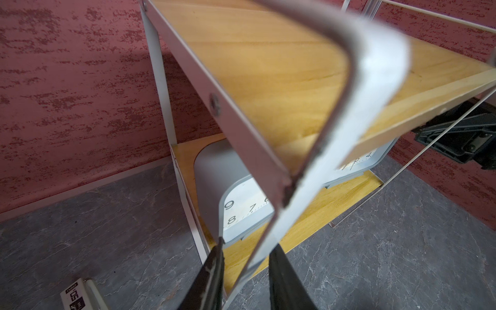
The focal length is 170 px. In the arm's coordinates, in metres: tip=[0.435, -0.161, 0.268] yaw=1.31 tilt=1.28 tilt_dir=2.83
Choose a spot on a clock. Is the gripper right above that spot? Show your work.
Clock: at (235, 207)
Spot straight below the gripper: (246, 252)
Offset right in the image ≈ -0.004 m
Offset up in the image ≈ 0.050 m
Image right, in the arm's axes = (cos(yaw), sin(yaw)) = (cos(1.31), sin(1.31)) = (0.258, 0.966)
Image up, in the arm's axes = (-sin(yaw), cos(yaw)) = (-0.966, 0.258)
Move = offset right × image right + offset up × image up = -0.004 × (0.258, 0.966) + 0.050 × (-0.966, 0.258) = (-0.049, 0.009) m
Goal = tip + move = (0.435, -0.161) + (-0.049, 0.009) = (0.386, -0.152) m
Distance to move = √((-0.049)² + 0.009²) = 0.050 m
Lined up (within 0.02 m)? 0.050 ≥ 0.02, so no
